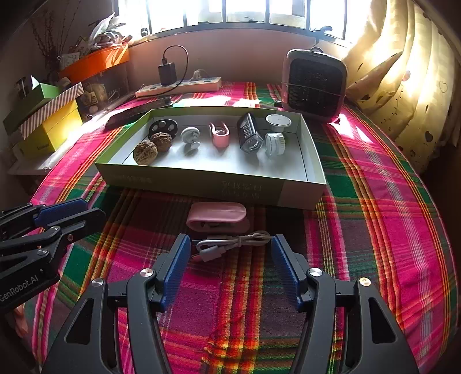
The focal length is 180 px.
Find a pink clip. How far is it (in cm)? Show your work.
Location: (219, 135)
Edge pixels: (210, 135), (229, 134)
Apparent size = √((229 - 210)² + (135 - 134)²) = 19 px
True size ≈ 2.4 cm
Distance from the camera = focal length · true size / apparent size = 180 · 2.4 / 19 = 22.7 cm
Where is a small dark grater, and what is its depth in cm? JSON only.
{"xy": [249, 134], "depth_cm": 19.8}
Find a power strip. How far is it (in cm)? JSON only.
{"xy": [181, 88], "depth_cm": 41.0}
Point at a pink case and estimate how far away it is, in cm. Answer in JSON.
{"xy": [216, 219], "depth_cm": 13.0}
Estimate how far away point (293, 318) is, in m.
0.10
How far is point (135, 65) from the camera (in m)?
0.48
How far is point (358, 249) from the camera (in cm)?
12.6
